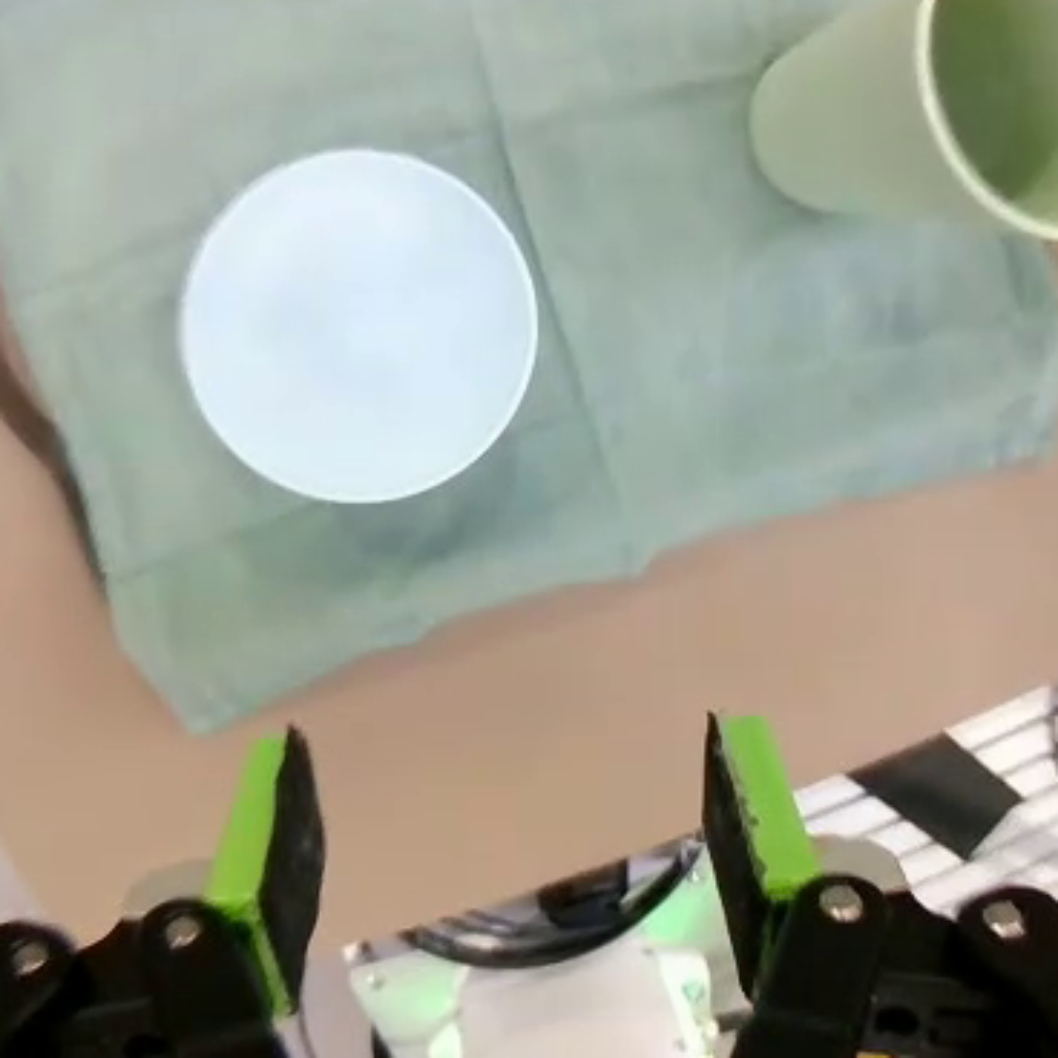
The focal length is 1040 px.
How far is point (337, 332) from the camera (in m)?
0.348
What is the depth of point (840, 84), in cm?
28.1
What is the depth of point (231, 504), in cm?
38.3
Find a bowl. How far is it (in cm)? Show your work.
Position in the image: (360, 291)
Opposite edges: (179, 326), (536, 326)
Size in the image = 536 − 179 = 357 px
Real size ≈ 12.3 cm
Depth = focal length × real size ÷ size in the image = 1040 × 12.3 ÷ 357 = 35.8 cm
